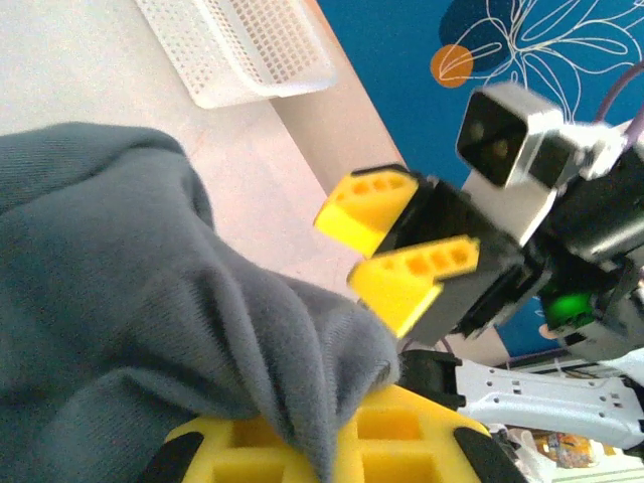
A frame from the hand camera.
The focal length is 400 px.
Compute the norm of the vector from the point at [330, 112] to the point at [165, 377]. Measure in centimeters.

66.2 centimeters

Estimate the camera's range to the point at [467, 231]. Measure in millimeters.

218 millimeters

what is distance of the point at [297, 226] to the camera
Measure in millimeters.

578 millimeters

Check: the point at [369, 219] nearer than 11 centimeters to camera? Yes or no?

no

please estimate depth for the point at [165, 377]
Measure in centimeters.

7.3 centimeters

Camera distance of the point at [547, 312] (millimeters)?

294 millimeters

